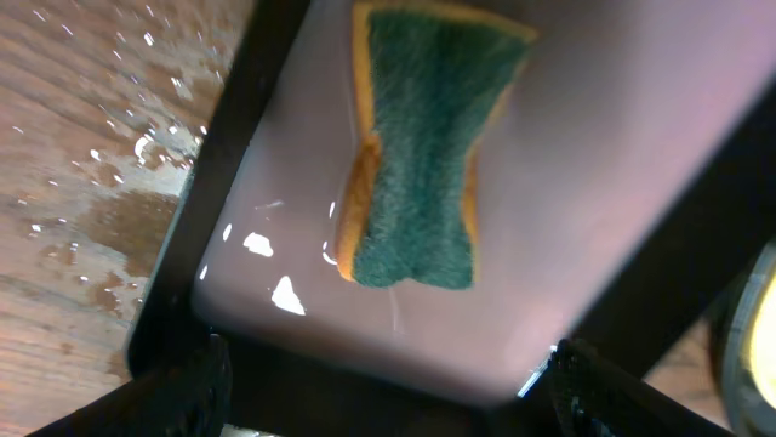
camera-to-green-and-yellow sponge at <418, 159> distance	13 cm
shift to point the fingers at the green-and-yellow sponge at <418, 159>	1 cm right, 3 cm up
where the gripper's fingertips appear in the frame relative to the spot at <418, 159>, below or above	below
